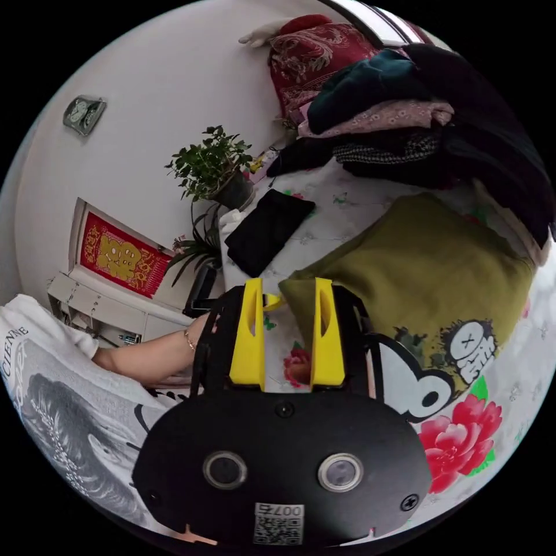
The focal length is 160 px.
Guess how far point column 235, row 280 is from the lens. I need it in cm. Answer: 65.9 centimetres
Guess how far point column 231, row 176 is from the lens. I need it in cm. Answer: 76.6 centimetres
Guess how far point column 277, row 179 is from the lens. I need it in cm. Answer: 83.2 centimetres
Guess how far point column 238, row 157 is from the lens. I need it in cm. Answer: 72.7 centimetres
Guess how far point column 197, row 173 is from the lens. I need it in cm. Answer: 74.5 centimetres
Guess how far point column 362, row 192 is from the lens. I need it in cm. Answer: 45.0 centimetres
